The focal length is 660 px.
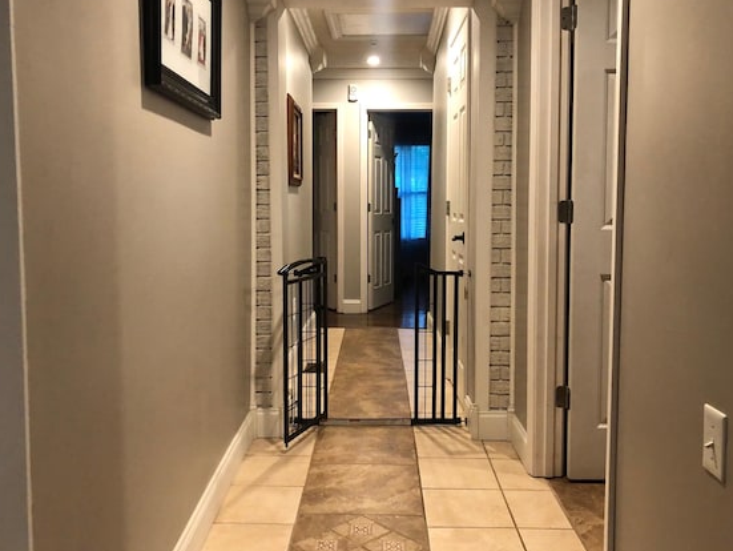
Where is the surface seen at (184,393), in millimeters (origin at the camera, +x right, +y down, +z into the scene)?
(-562, 363, 2043)

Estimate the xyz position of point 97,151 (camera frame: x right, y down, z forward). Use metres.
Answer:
(-0.55, -0.26, 1.35)

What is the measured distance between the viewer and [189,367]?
211cm

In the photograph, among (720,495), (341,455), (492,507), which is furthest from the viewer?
(341,455)

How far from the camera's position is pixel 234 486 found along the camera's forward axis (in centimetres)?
272

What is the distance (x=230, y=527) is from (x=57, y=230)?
156 centimetres

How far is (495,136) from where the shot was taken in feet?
10.4

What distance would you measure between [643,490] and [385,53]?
5237mm

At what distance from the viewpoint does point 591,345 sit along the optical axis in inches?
107

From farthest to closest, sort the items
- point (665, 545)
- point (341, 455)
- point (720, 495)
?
1. point (341, 455)
2. point (665, 545)
3. point (720, 495)

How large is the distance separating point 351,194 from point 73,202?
5643mm

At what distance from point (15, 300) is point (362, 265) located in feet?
19.4

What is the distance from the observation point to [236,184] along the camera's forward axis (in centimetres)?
287

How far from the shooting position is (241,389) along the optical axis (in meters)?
3.03

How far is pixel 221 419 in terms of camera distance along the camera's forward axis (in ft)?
8.50

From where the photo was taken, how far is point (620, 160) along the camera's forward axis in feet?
5.29

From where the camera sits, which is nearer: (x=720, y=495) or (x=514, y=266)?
(x=720, y=495)

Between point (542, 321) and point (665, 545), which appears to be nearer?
point (665, 545)

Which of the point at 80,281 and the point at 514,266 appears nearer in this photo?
the point at 80,281

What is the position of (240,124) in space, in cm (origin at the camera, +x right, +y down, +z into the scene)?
(-56, -67, 294)

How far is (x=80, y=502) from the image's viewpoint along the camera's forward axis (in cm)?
129

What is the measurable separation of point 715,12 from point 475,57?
2.18 m

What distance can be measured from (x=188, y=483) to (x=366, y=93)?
17.1 ft
